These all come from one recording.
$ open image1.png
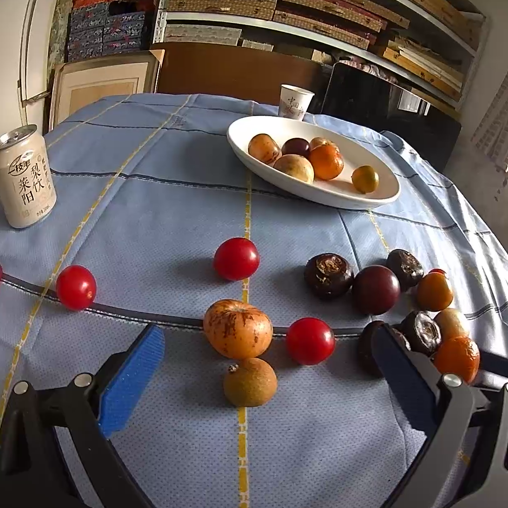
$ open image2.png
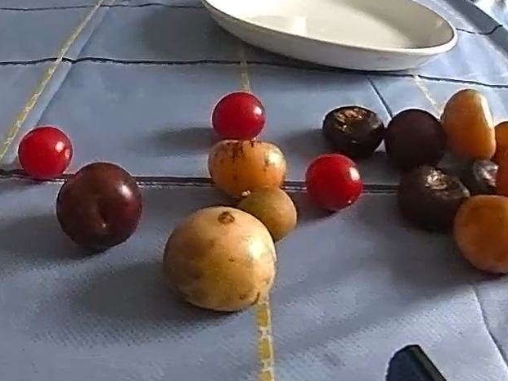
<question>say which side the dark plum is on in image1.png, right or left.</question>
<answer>right</answer>
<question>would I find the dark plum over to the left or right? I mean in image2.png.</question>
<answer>left</answer>
